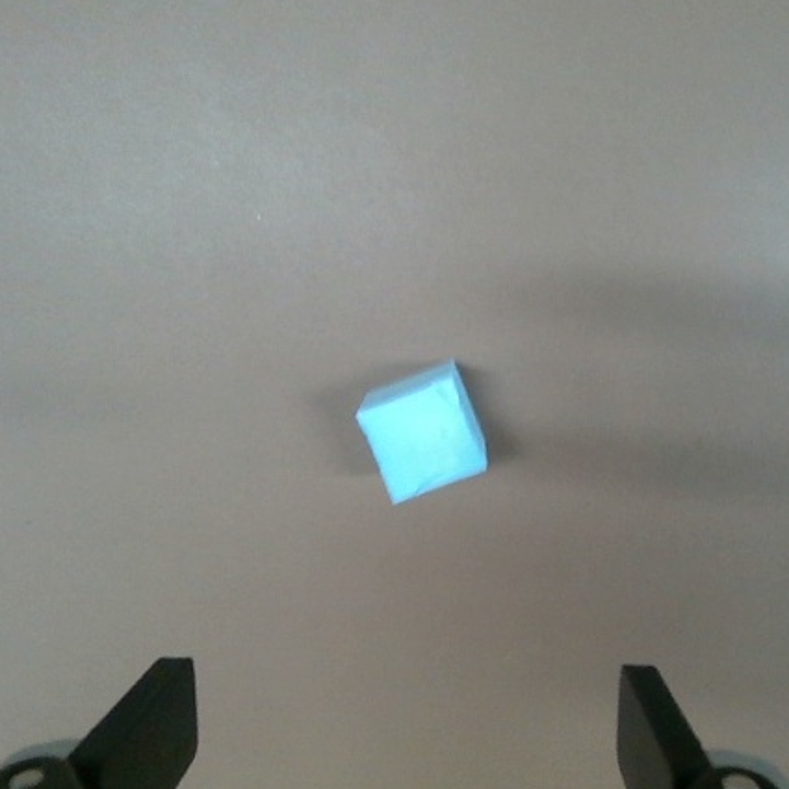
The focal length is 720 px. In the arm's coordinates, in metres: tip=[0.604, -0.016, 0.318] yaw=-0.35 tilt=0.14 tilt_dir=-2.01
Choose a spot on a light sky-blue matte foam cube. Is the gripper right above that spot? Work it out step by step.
Light sky-blue matte foam cube: pixel (420, 426)
Spot straight below the gripper: (440, 437)
Offset right in the picture ≈ -0.011 m
Offset up in the picture ≈ 0.008 m
Picture right, in the arm's axes = (cos(yaw), sin(yaw)) = (cos(-0.35), sin(-0.35)) = (0.939, -0.343)
Picture up, in the arm's axes = (-sin(yaw), cos(yaw)) = (0.343, 0.939)
Move = offset right × picture right + offset up × picture up = -0.011 × (0.939, -0.343) + 0.008 × (0.343, 0.939) = (-0.008, 0.011) m
Target = tip + move = (0.604, -0.016) + (-0.008, 0.011) = (0.596, -0.005) m
Distance to move = √((-0.008)² + 0.011²) = 0.014 m
Lined up (within 0.02 m)? 0.014 < 0.02, so yes
